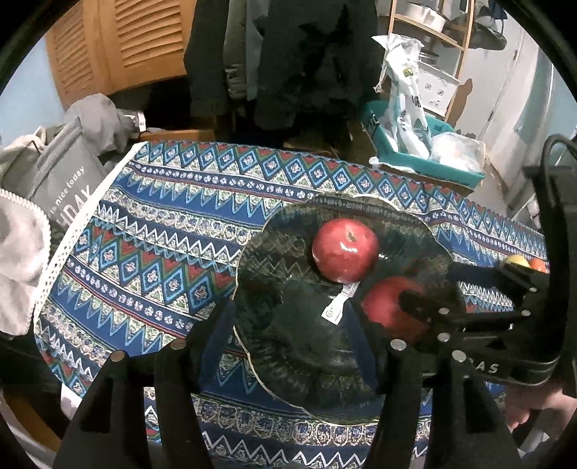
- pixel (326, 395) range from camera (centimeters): 17.2
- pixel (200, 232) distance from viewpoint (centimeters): 26.7
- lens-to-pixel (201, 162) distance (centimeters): 31.8
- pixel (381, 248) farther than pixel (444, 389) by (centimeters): 20.2
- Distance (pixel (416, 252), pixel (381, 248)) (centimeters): 4.5
